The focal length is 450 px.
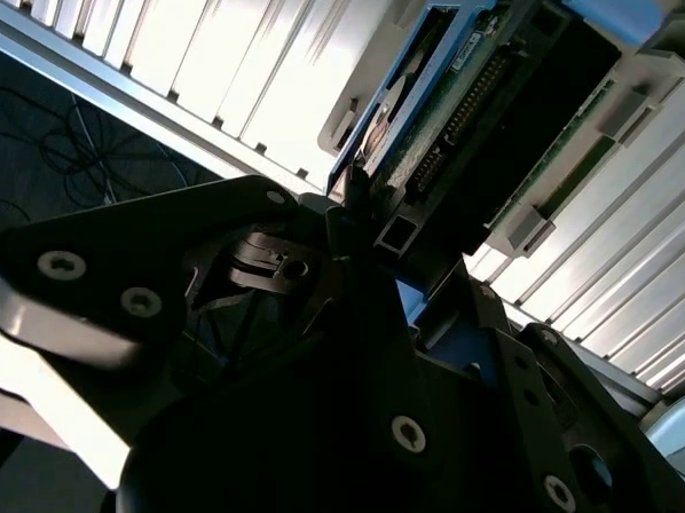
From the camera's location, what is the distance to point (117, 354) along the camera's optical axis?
67 millimetres

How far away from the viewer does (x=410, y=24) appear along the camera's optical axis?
31.4cm

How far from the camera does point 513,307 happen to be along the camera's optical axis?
43.7 centimetres

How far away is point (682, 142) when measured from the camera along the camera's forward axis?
35.2cm

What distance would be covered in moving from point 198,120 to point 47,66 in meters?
0.120

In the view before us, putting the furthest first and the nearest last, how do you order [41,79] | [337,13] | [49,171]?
[49,171]
[41,79]
[337,13]

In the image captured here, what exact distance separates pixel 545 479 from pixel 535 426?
1.1 cm

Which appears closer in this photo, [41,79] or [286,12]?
[286,12]

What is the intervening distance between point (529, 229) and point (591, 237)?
75 millimetres

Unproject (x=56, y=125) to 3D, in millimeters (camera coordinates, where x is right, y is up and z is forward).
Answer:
(-762, 350, 1200)

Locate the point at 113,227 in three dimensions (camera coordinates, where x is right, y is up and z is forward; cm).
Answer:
(-4.1, 0.5, 8.2)

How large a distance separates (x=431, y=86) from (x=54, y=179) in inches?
55.97

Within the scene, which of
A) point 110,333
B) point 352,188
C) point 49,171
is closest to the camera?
point 110,333

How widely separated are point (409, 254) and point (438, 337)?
0.026m

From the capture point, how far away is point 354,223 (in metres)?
0.120

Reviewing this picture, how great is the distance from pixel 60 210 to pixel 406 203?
4.801 feet

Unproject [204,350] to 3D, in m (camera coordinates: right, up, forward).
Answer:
(-0.441, -0.302, 1.457)

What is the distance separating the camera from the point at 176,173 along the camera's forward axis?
1.255 metres

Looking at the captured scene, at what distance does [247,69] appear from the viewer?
13.59 inches

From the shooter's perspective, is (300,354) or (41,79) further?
(41,79)

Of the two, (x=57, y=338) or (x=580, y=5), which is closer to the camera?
(x=57, y=338)

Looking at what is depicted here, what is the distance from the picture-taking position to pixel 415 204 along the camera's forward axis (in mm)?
117

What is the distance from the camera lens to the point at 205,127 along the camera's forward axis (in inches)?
14.49
